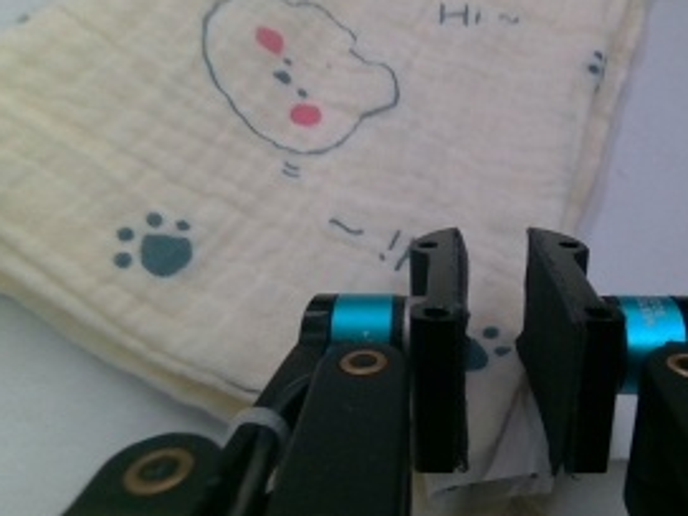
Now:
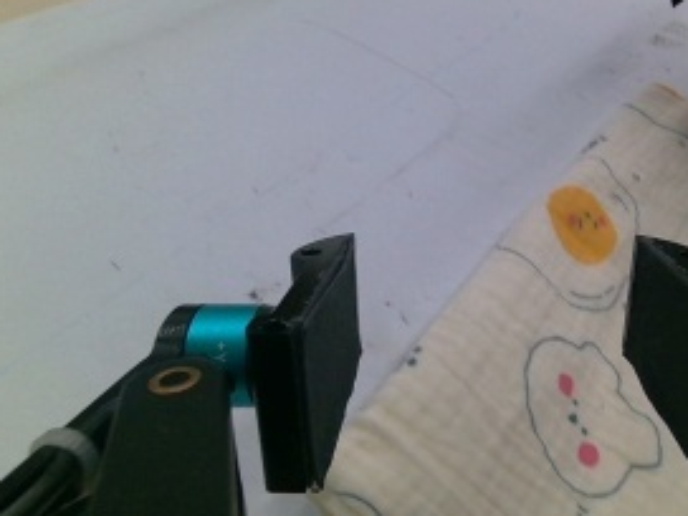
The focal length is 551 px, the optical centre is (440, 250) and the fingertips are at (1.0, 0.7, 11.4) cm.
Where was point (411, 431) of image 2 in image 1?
[6, 86]
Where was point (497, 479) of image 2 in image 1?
[153, 137]
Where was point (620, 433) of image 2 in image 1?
[351, 89]
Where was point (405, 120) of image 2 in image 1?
out of view
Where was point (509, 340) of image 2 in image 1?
out of view
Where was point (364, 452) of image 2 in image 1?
out of view
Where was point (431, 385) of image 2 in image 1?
[43, 35]
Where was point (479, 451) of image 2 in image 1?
[125, 108]
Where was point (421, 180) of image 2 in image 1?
out of view
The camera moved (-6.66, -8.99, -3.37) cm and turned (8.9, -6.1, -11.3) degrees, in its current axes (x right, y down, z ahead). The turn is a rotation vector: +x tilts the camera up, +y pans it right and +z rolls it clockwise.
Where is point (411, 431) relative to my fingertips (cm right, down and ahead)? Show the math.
In image 1: (6, 86)
Lens distortion: small
Corrected for the turn = (6, 86) rotated by (-8.9, 6.1, 11.3) degrees = (136, 116)
Disparity in y = 116 - 431 = -315 px
Pixels from centre = 116 - 250 = -134 px
Depth = (focal length · move down - pixels from centre · move ahead) / disparity = (551 · (-8.99) - (-134) · (-3.37)) / (-315) = (-4953.49 - 451.58) / (-315) = -5405.07 / (-315) = 17.2 cm
Right of the camera = (x - centre x) · depth / focal length = (411 - 440) · 17.2 / 551 = -0.9 cm
Down from the camera = (y - centre y) · depth / focal length = (431 - 250) · 17.2 / 551 = 5.7 cm
From the fingertips = (right, down, depth) - fingertips = (-0.9, 5.7, 17.2) - (1.0, 0.7, 11.4) = (-1.9, 5.0, 5.8) cm
Between the fingers? no
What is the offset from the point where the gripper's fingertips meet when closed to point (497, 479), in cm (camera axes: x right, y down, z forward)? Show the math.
In image 1: (153, 137)
Lens distortion: small
Corrected for the turn = (153, 137) rotated by (-8.9, 6.1, 11.3) degrees = (247, 182)
Disparity in y = 182 - 479 = -297 px
Pixels from centre = 182 - 250 = -68 px
Depth = (focal length · move down - pixels from centre · move ahead) / disparity = (551 · (-8.99) - (-68) · (-3.37)) / (-297) = (-4953.49 - 229.16) / (-297) = -5182.65 / (-297) = 17.4 cm
Right of the camera = (x - centre x) · depth / focal length = (497 - 440) · 17.4 / 551 = 1.8 cm
Down from the camera = (y - centre y) · depth / focal length = (479 - 250) · 17.4 / 551 = 7.2 cm
From the fingertips = (right, down, depth) - fingertips = (1.8, 7.2, 17.4) - (1.0, 0.7, 11.4) = (0.8, 6.5, 6.0) cm
Between the fingers? no
